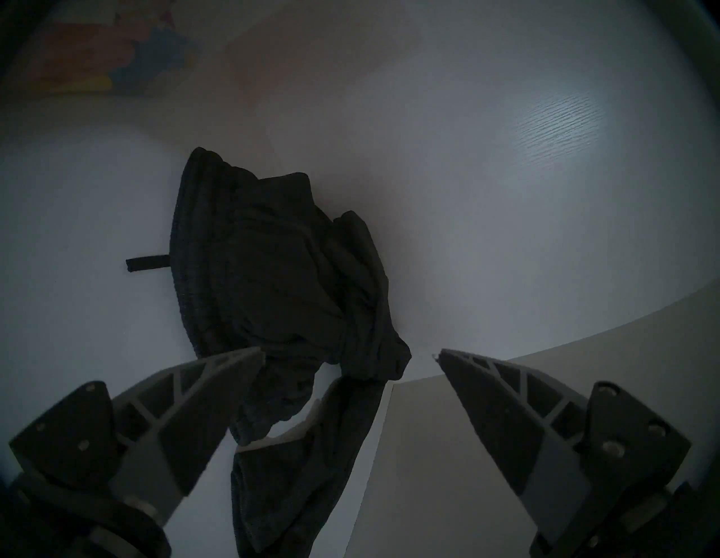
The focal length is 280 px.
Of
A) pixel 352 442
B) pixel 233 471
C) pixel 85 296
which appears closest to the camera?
pixel 85 296

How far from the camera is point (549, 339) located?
39.3cm

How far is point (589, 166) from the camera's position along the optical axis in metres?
0.302

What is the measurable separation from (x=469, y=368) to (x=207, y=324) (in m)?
0.196

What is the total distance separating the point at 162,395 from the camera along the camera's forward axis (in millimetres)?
70

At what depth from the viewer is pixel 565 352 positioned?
0.373 meters

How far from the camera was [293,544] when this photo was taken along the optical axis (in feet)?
0.606

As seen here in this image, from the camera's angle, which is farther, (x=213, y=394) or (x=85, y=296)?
(x=85, y=296)

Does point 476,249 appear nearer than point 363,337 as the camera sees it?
No

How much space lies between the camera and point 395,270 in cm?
43.6

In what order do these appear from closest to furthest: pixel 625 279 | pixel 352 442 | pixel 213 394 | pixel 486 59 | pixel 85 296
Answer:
pixel 213 394 < pixel 85 296 < pixel 352 442 < pixel 486 59 < pixel 625 279

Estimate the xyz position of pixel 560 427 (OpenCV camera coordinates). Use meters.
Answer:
(0.052, 0.039, 0.060)

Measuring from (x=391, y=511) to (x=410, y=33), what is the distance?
59.5 centimetres

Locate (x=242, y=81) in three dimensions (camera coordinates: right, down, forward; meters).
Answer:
(-0.182, -0.310, 0.395)

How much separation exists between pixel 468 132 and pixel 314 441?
15.92 inches

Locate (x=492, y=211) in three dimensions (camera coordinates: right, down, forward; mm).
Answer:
(187, -89, 362)

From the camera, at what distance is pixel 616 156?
11.18 inches

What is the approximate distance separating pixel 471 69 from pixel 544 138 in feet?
0.418

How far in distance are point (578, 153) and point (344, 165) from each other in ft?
1.041

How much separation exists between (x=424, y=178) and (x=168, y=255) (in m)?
0.321

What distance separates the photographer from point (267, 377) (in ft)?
0.717

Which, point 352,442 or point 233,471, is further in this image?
point 352,442

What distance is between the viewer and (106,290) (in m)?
0.153
